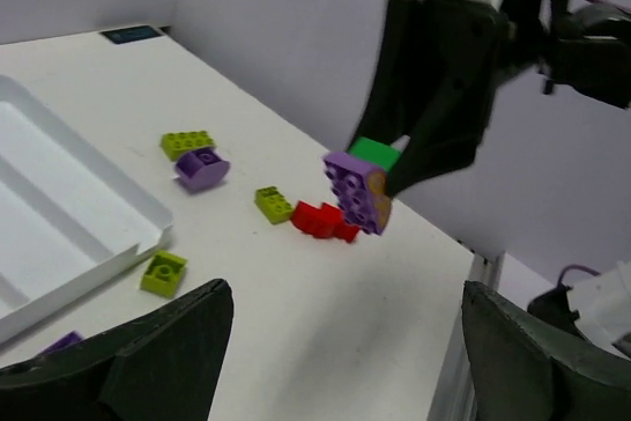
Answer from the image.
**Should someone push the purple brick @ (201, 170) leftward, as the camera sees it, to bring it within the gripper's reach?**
no

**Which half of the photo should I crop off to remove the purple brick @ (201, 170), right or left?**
left

